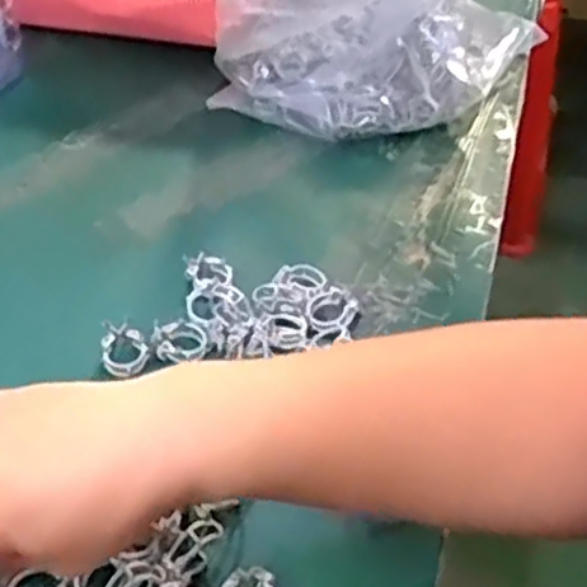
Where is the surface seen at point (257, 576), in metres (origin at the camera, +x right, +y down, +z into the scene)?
(-0.016, 0.120, 0.383)

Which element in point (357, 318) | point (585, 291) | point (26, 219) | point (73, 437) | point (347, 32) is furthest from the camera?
point (585, 291)

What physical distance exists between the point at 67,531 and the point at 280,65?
1.433 ft

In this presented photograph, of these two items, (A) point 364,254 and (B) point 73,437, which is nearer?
(B) point 73,437

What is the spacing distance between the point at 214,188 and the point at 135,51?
8.26 inches

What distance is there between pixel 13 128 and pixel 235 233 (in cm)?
21.6

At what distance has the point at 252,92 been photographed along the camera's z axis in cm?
66.6

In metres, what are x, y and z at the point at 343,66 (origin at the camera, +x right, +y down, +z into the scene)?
(0.037, -0.167, 0.635)

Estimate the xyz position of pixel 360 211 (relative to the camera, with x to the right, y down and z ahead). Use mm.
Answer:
(45, -56, 593)

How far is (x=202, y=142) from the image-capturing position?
64.8 cm

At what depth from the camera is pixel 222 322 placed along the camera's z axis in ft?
1.614

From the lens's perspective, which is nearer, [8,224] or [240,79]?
[8,224]

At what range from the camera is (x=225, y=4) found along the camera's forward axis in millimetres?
591

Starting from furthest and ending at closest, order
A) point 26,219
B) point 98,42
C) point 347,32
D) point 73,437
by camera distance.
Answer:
point 98,42 → point 347,32 → point 26,219 → point 73,437

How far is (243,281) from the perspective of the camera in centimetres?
53.6

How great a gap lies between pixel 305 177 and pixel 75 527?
1.179 feet

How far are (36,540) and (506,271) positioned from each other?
1.339 metres

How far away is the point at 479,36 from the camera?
2.411 feet

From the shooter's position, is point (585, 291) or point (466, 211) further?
point (585, 291)

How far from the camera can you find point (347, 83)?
64.1 centimetres

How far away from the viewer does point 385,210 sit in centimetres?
59.4

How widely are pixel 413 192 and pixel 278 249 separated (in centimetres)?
10.9

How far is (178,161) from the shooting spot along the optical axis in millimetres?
628
